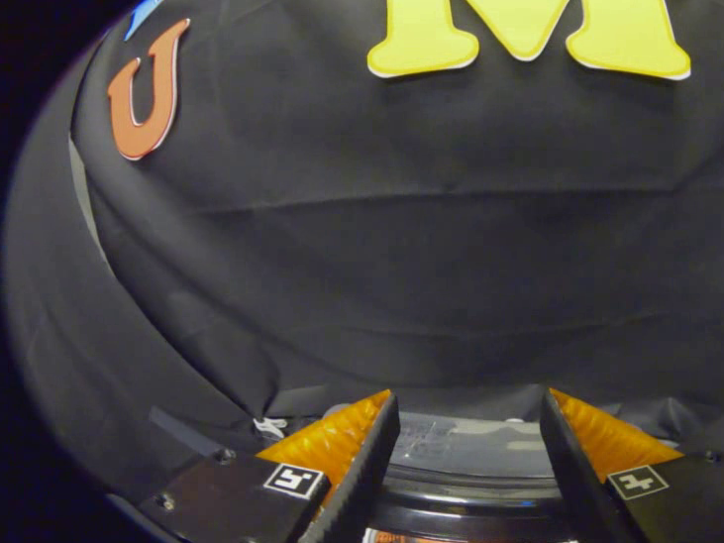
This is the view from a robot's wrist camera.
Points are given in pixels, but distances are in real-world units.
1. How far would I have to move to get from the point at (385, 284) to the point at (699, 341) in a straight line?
52 cm
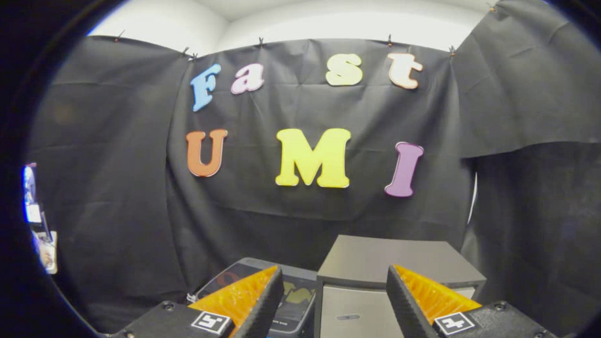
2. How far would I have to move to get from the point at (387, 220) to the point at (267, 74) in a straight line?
97 cm
